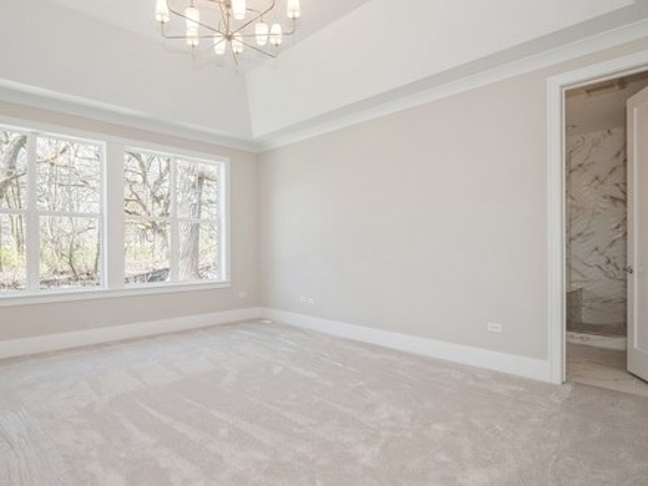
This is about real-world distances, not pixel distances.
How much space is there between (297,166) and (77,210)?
2.92 metres

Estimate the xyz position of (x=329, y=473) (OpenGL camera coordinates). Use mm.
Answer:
(22, -1173, -2022)

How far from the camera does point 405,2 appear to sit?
3566 mm

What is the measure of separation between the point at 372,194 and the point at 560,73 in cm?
207

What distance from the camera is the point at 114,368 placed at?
11.8 ft

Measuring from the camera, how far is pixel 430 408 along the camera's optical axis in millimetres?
2882

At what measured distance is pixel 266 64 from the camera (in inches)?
190

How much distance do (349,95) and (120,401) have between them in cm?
370

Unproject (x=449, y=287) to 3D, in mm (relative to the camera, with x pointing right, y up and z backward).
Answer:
(1251, -450, -4138)

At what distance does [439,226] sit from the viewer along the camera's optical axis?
4.21 meters

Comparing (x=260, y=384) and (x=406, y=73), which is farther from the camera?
(x=406, y=73)

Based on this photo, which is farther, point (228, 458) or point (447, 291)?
point (447, 291)

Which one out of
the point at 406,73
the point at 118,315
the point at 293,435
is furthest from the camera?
the point at 118,315

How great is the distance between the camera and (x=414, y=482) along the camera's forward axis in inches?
77.8

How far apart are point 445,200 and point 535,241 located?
922 mm

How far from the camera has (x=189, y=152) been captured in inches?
214

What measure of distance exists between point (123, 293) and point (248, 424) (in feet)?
9.95

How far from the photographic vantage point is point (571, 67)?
3443 millimetres

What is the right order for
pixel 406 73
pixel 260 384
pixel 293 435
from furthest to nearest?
pixel 406 73
pixel 260 384
pixel 293 435

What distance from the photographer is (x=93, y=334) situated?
4.47 meters

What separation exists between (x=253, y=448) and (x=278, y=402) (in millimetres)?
676

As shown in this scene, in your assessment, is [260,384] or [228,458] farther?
[260,384]

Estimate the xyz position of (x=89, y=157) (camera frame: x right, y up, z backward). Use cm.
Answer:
(-287, 104, -458)
